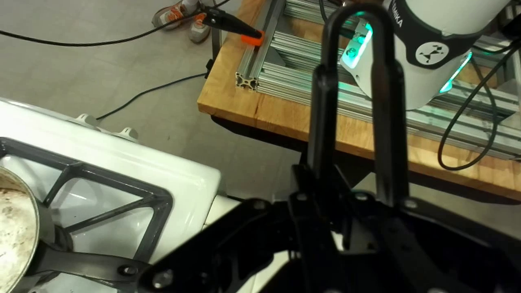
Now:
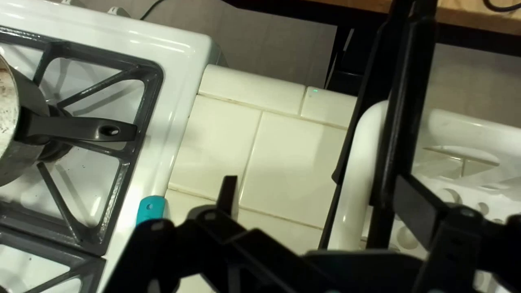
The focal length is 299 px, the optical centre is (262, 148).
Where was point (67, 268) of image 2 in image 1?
out of view
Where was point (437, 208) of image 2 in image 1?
on the gripper
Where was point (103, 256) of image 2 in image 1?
out of view
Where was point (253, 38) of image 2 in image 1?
[229, 136]
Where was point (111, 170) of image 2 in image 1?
out of view
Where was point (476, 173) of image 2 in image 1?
out of view
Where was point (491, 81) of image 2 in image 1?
[435, 193]
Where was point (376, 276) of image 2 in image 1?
on the gripper
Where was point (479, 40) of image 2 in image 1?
[434, 184]
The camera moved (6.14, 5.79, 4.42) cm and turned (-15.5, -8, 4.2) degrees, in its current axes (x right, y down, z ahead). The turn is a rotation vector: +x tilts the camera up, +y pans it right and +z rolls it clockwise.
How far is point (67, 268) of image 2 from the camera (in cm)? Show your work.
Same point in image 1: out of view, so can't triangulate
Depth by eye ≈ 34.1 cm
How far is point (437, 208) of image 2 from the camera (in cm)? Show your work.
Same point in image 1: it moves with the camera, so can't triangulate
Depth by eye ≈ 12.5 cm
